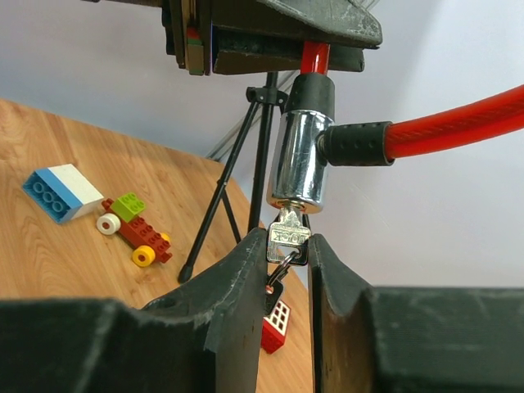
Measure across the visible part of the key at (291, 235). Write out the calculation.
Physical size ≈ 1.5 cm
Edges: (269, 233), (308, 237)
Apparent size = √((308 − 269)² + (237 − 233)²) = 39 px
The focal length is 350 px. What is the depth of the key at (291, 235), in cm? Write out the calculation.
Depth = focal length × physical size / apparent size = 350 × 1.5 / 39 = 13.5 cm
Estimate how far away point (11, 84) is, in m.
0.552
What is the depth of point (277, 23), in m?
0.151
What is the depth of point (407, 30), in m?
0.818
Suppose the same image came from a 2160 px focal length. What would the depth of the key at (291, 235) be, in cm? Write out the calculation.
Depth = focal length × physical size / apparent size = 2160 × 1.5 / 39 = 83.1 cm
